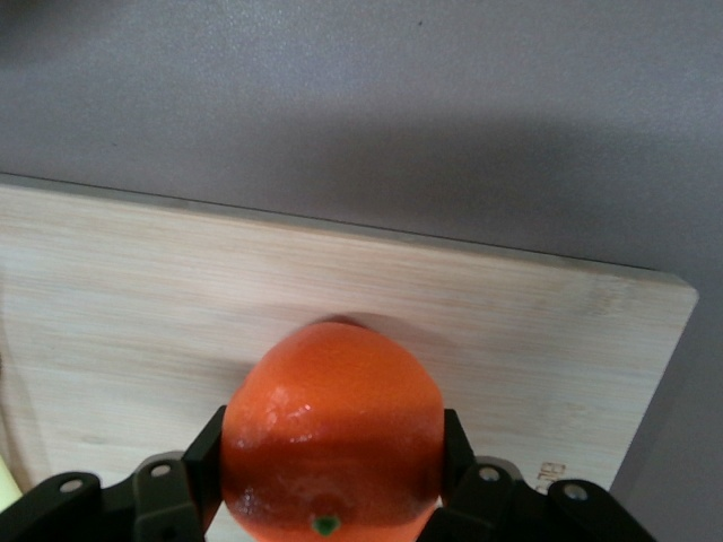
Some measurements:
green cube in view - N
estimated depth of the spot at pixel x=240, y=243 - 15 centimetres
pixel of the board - x=137, y=305
